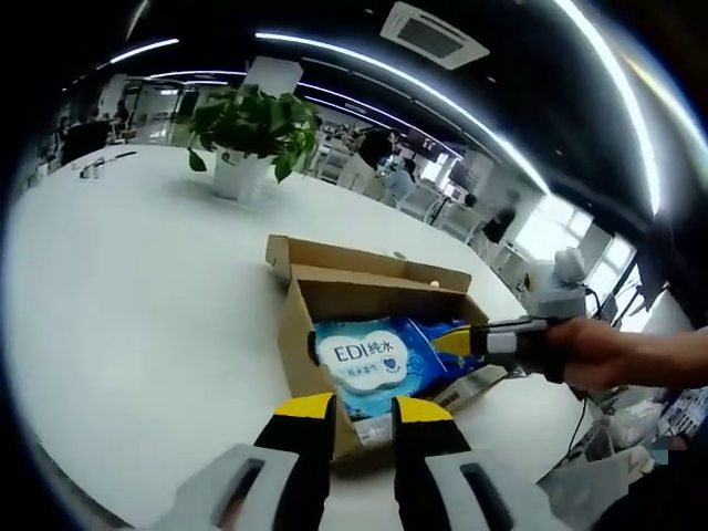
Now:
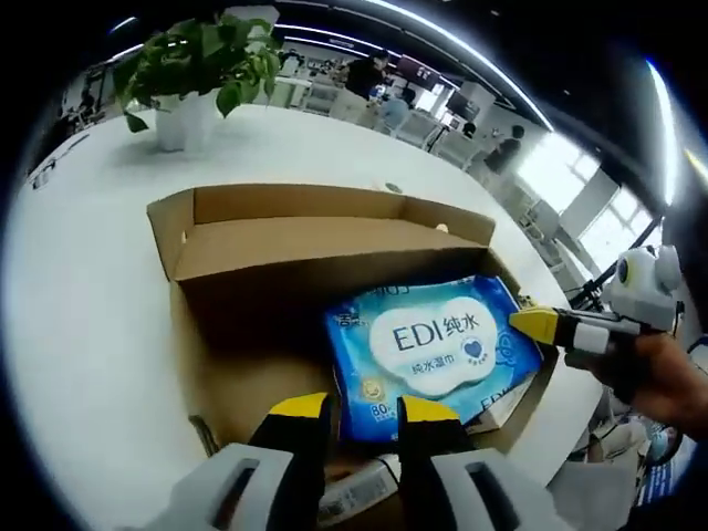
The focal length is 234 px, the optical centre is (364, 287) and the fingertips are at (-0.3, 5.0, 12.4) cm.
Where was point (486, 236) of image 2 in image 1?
[464, 286]
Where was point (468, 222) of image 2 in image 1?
[453, 278]
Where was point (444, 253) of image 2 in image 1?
[433, 296]
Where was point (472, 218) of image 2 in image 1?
[456, 275]
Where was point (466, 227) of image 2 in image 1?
[451, 281]
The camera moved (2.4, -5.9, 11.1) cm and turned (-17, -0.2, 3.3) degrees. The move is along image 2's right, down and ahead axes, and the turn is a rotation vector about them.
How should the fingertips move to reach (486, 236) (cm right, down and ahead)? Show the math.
Match in image 1: (464, 286)
Lens distortion: too large to triangulate
Depth by eye ≈ 25.0 cm
Right of the camera ≈ 14.7 cm
Down from the camera ≈ -6.2 cm
Offset = (right, down, depth) − fingertips = (14.7, -6.2, 25.0) − (-0.3, 5.0, 12.4) = (15.0, -11.2, 12.6) cm
Between the fingers? no
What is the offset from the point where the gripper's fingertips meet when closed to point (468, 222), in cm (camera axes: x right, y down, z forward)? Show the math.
Match in image 1: (453, 278)
Lens distortion: too large to triangulate
Depth by eye ≈ 26.9 cm
Right of the camera ≈ 13.2 cm
Down from the camera ≈ -8.2 cm
Offset = (right, down, depth) − fingertips = (13.2, -8.2, 26.9) − (-0.3, 5.0, 12.4) = (13.5, -13.2, 14.5) cm
Between the fingers? no
